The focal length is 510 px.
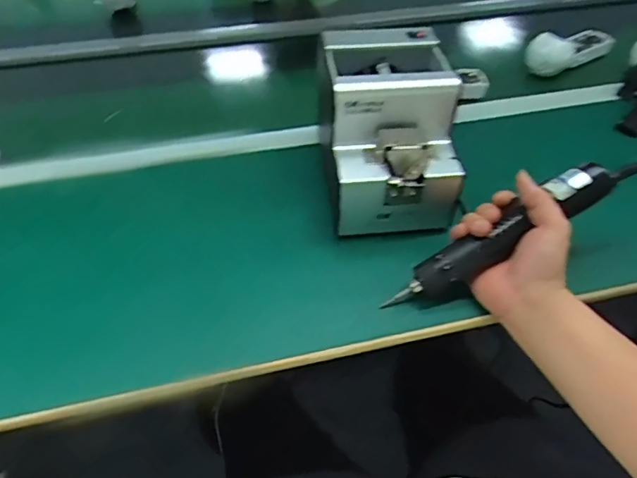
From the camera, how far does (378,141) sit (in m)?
0.50

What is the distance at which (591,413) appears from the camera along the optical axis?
1.424ft

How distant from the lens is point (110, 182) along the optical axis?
61.4 cm

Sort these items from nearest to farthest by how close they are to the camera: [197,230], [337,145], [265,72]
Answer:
[337,145]
[197,230]
[265,72]

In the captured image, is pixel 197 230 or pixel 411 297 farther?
pixel 197 230

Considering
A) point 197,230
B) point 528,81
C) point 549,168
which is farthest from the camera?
point 528,81

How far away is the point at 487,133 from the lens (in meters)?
0.72

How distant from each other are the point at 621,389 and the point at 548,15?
861 mm

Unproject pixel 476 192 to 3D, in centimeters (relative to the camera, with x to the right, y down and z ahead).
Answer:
(25.0, -7.4, 80.7)

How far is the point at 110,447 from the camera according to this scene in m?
1.04

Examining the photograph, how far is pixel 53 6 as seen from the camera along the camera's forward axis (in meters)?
1.12

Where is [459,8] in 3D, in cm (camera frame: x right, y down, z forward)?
(25.9, -42.3, 94.0)

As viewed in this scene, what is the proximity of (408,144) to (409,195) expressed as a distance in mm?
50

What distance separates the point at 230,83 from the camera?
996 millimetres

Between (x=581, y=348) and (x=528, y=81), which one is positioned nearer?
(x=581, y=348)

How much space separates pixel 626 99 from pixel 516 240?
0.40 meters

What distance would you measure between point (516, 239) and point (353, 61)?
254mm

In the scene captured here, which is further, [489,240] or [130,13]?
[130,13]

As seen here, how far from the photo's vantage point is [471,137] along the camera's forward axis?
2.400 feet

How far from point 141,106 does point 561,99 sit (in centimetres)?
79.3

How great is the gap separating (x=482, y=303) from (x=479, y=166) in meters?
0.35

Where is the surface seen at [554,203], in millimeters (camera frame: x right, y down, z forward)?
(204, -31, 442)

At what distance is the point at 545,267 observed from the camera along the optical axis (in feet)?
1.45
